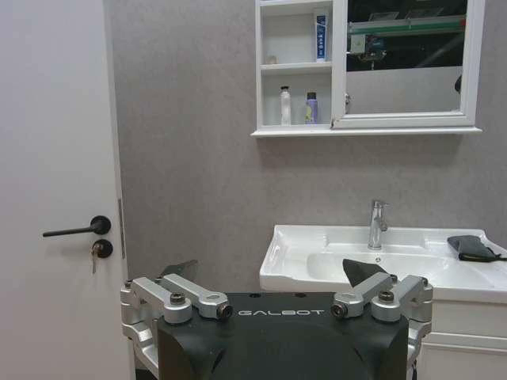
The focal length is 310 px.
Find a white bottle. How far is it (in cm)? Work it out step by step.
Location: (283, 96)
Opposite edges: (285, 86), (285, 125)
Apparent span = 125 - 86 = 39 px
Real span ~ 14.2 cm
Distance from the camera = focal length * real span / apparent span = 310 * 14.2 / 39 = 112.9 cm
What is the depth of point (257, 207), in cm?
129.0
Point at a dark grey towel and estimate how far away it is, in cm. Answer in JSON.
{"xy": [469, 245], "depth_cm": 104.9}
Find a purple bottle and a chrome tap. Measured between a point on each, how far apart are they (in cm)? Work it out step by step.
Purple bottle: pixel (312, 110), depth ~ 112.7 cm
Chrome tap: pixel (377, 223), depth ~ 113.8 cm
Gap in the image plane ~ 47.8 cm
Depth gap = 113.8 - 112.7 = 1.1 cm
Straight-line distance = sqrt(gap in the image plane**2 + depth gap**2) = sqrt(47.8**2 + 1.1**2) = 47.8 cm
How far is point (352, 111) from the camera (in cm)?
111.1
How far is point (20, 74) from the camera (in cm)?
73.7
